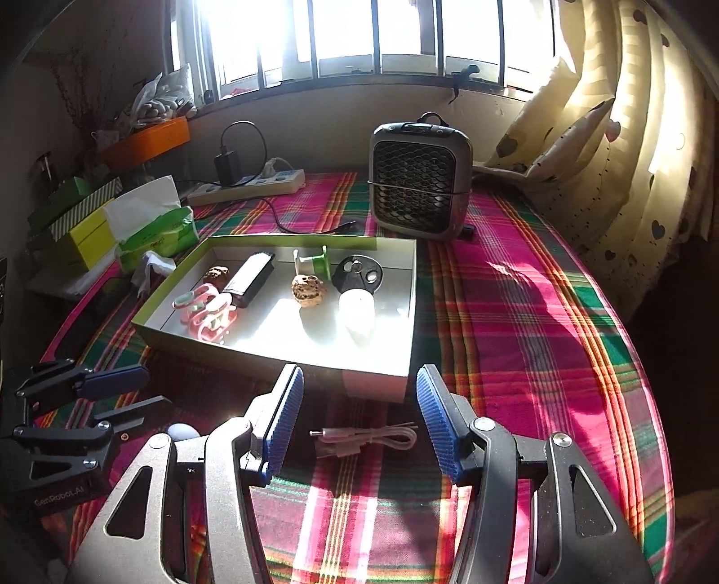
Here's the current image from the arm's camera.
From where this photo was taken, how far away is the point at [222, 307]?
~0.218 m.

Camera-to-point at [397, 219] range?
~0.303 m.

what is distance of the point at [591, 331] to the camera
~0.193 m.

